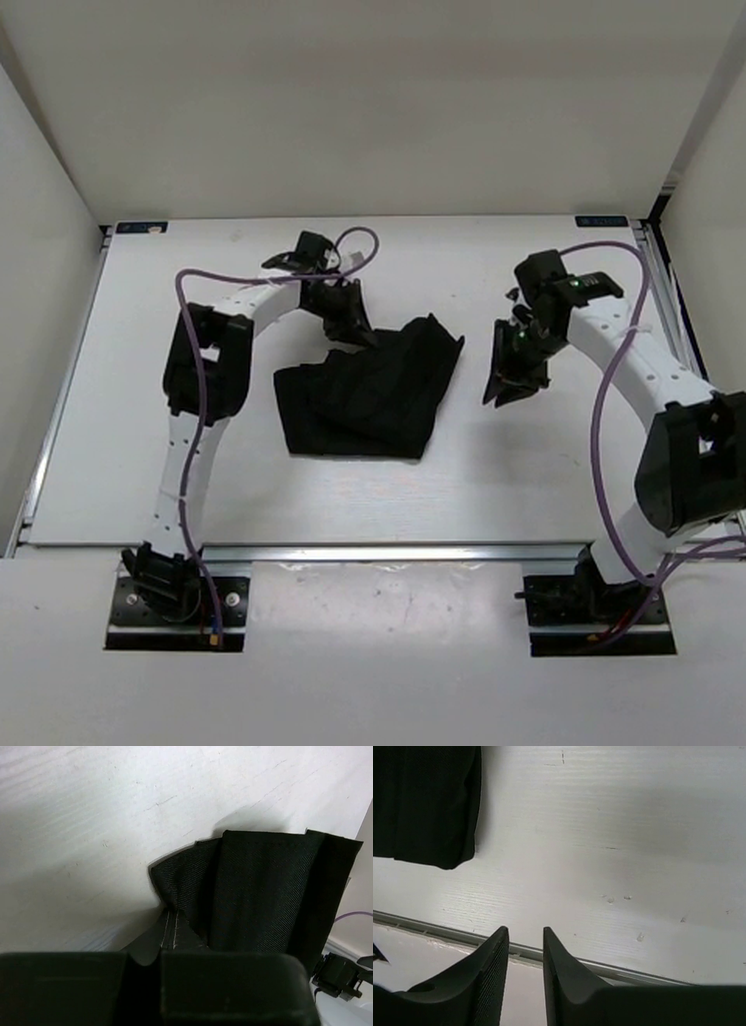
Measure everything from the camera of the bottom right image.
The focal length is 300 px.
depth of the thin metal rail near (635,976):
0.338 m
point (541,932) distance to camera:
0.336 m
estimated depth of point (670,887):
0.244 m
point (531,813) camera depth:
0.234 m
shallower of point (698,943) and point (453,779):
point (453,779)
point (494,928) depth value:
0.358 m
